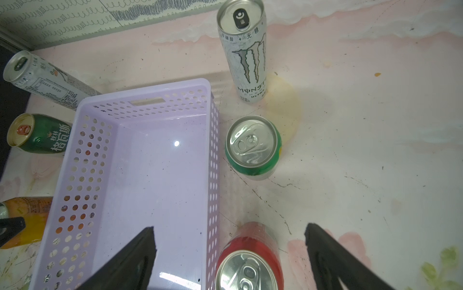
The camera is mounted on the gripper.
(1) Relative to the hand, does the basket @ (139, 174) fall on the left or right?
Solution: Left
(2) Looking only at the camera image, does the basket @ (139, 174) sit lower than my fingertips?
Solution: No
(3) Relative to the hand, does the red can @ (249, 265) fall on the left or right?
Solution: Right
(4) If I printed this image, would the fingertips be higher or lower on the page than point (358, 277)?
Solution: Higher
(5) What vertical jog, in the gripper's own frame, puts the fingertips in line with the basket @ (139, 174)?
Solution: Down by 0.110 meters
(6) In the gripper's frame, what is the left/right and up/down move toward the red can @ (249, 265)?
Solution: Right by 0.018 meters and down by 0.068 meters
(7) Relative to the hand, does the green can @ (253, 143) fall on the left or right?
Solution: Right
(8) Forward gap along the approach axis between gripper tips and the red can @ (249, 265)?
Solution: 0.021 meters
